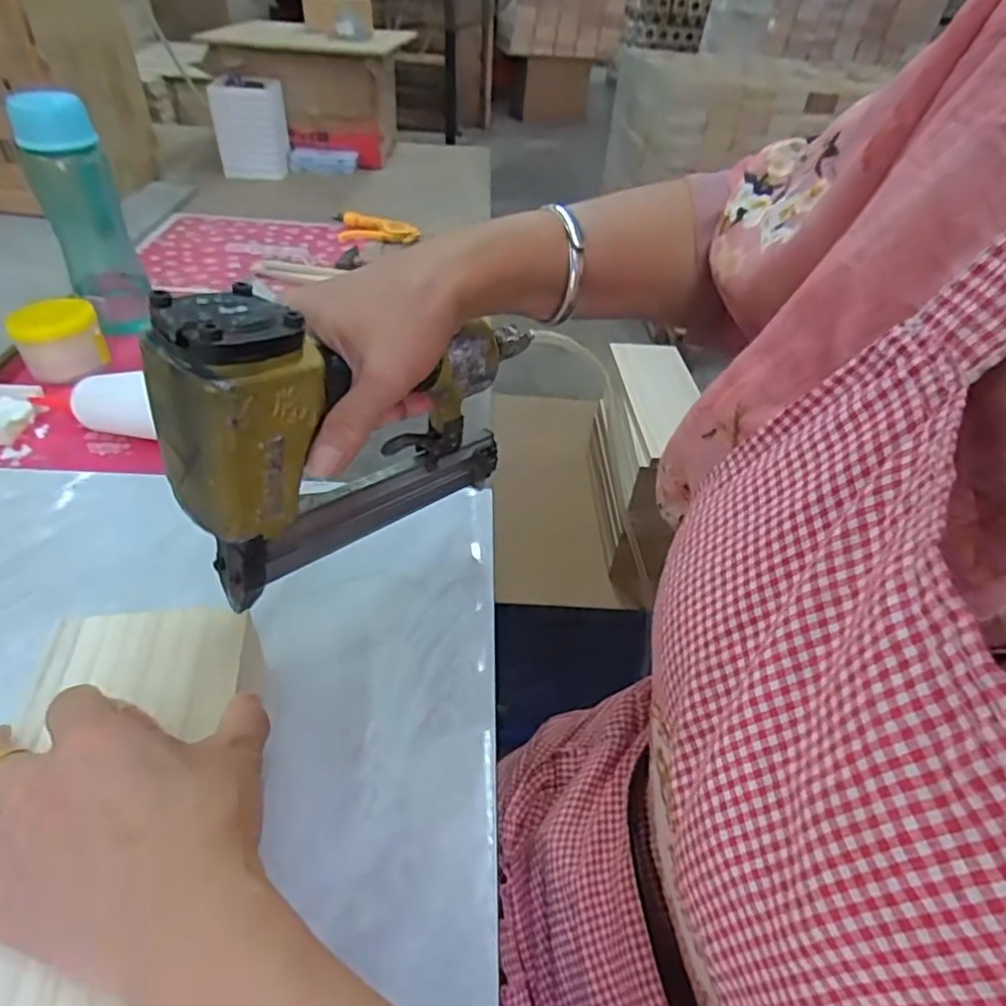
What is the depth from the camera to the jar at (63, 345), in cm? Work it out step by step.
Opposite edges: (13, 345), (96, 312)
True span across the view ~ 9.2 cm
Span in the image = sqrt((96 - 13)**2 + (345 - 312)**2) = 89 px
Focal length ~ 630 px
Distance = focal length * true span / span in the image = 630 * 9.2 / 89 = 65.1 cm
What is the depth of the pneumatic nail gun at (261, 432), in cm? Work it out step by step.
Opposite edges: (140, 340), (531, 340)
True span across the view ~ 21.9 cm
Span in the image = 531 - 140 = 391 px
Distance = focal length * true span / span in the image = 630 * 21.9 / 391 = 35.3 cm
